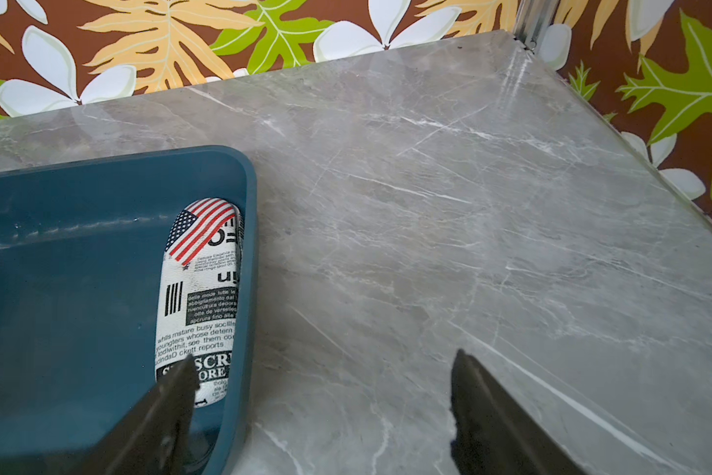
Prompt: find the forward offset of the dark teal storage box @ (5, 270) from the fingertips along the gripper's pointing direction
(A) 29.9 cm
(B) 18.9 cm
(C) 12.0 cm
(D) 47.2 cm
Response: B

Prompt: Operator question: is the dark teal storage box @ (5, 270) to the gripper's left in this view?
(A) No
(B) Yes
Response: B

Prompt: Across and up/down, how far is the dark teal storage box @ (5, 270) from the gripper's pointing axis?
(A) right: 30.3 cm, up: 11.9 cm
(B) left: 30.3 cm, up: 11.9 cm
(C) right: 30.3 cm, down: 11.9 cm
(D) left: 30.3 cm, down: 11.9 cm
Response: D

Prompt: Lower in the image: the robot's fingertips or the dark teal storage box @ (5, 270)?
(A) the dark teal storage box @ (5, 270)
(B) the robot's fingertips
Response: B

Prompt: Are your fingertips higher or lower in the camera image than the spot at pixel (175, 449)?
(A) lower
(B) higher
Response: B

